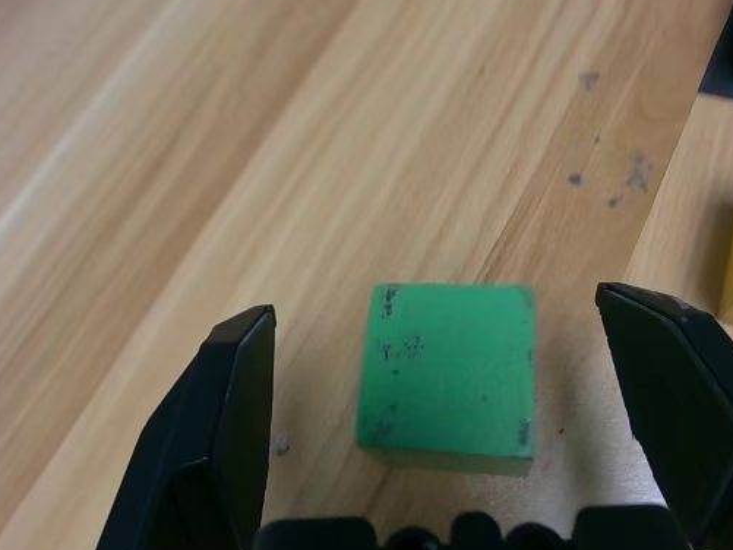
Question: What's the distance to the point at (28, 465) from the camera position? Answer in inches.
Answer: Looks like 6.9 inches.

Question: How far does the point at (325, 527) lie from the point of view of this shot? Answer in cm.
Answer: Roughly 6.1 centimeters from the viewpoint.

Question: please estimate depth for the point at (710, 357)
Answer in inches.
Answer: It's roughly 3.4 inches from the lens.

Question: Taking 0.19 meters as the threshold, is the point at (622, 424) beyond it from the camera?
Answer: No

